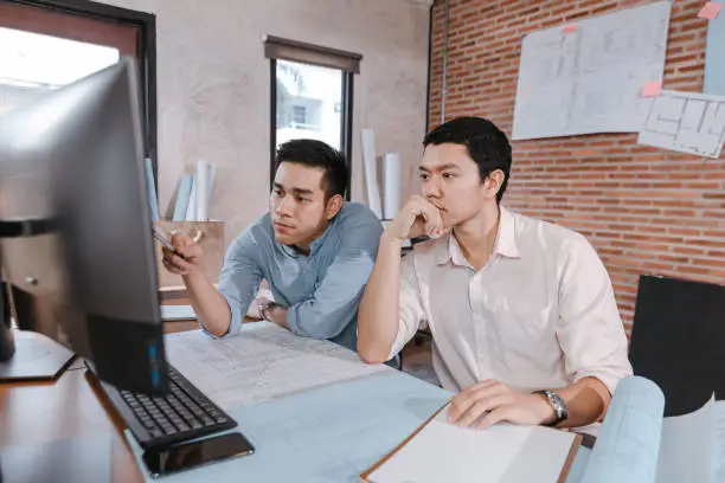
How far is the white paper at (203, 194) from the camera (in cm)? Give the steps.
Opposite edges: (203, 160), (202, 221)
Real size: about 38.0 cm
Size in pixels = sqrt((203 - 202)^2 + (221 - 160)^2) = 61 px
Focal length: about 490 px
Distance = focal length * real size / size in pixels = 490 * 38.0 / 61 = 305.2 cm
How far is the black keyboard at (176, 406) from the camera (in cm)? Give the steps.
Opposite edges: (100, 381), (236, 426)
Real size: about 22.5 cm
Size in pixels = sqrt((236 - 100)^2 + (426 - 381)^2) = 143 px
Distance = focal length * real size / size in pixels = 490 * 22.5 / 143 = 77.1 cm
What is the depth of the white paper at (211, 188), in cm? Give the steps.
Opposite edges: (212, 163), (208, 219)
Real size: about 35.8 cm
Size in pixels = sqrt((212 - 208)^2 + (219 - 163)^2) = 56 px
Distance = focal length * real size / size in pixels = 490 * 35.8 / 56 = 313.2 cm
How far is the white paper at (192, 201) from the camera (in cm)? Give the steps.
Opposite edges: (192, 176), (191, 221)
Real size: about 27.7 cm
Size in pixels = sqrt((192 - 191)^2 + (221 - 176)^2) = 45 px
Distance = focal length * real size / size in pixels = 490 * 27.7 / 45 = 301.6 cm
